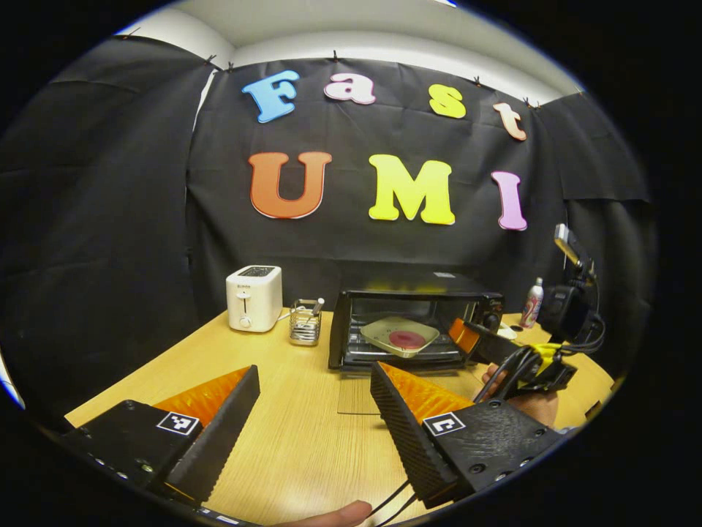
### Can you tell how far the black electric oven at [409, 284] is from the camera (centimetres)?
48.2 cm

### Am I right that the white toaster at [254, 298] is closer to the camera than the wooden table at [292, 432], or not? (yes/no)
No

### what is the distance from camera to the point at [428, 105] minus the distance to the point at [380, 370]
Give it in centimetres.
68.4 cm

### Tell me the distance from the viewpoint to the point at [221, 109]. Give it in centimetres.
70.1 cm

### From this vantage point, how far off is the point at [244, 159] (centimetres)?
78.5 cm

### between the point at [306, 126] and the point at [187, 394] which is further from camera
The point at [306, 126]

